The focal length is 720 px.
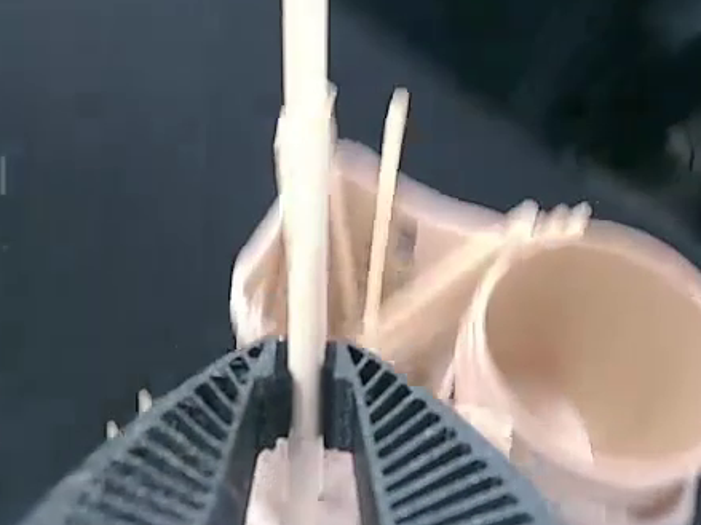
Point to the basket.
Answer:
(364, 230)

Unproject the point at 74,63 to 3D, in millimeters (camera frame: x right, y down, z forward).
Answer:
(-164, -119, 427)

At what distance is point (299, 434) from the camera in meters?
0.13

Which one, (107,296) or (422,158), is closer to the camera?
(107,296)

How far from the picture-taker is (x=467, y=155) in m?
0.44

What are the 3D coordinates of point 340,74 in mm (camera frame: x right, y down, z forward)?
(-6, -120, 456)

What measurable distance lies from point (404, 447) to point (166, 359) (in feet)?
0.89

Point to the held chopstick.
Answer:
[305,102]

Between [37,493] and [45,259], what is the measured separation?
4.48 inches

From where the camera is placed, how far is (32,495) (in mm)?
322

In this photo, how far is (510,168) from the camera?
443mm

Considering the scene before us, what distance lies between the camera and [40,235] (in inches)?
14.68

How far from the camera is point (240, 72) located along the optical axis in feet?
1.45

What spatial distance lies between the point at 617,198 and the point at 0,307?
1.150 ft

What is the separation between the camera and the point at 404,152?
1.431ft

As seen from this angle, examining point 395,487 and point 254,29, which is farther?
point 254,29

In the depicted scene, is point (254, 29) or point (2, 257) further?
point (254, 29)

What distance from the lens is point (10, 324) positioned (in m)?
0.35

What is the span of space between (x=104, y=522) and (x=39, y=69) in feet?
1.30
